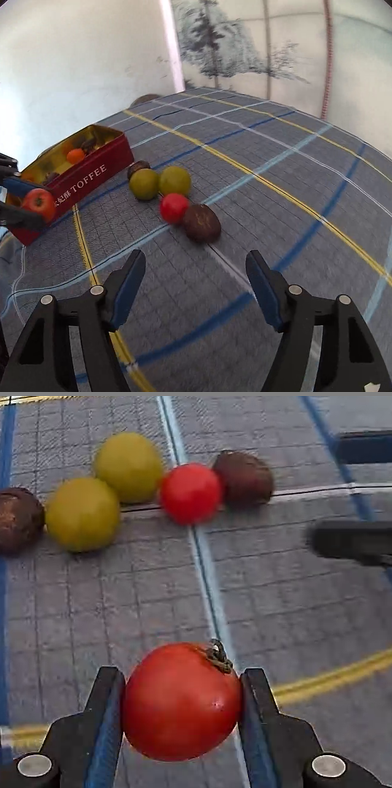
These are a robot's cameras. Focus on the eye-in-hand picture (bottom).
> Looking at the picture, what's the actual width of the small red tomato near (190, 493)?
1: 0.03 metres
2: 0.07 metres
3: 0.31 metres
4: 0.15 metres
1: 0.03 metres
> What's the range from the camera to the small red tomato near (190, 493)?
1: 0.97 metres
2: 0.22 metres
3: 0.46 metres
4: 2.04 metres
2: 0.22 metres
